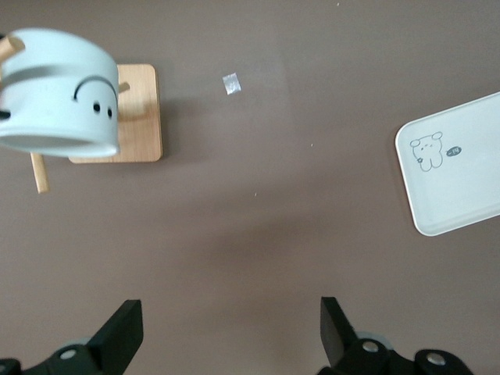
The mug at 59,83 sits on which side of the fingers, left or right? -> Left, I think.
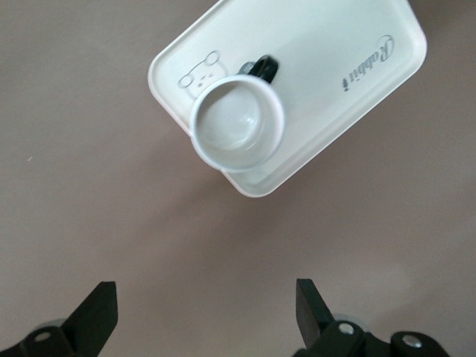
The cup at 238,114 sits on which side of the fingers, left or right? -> Right, I think.
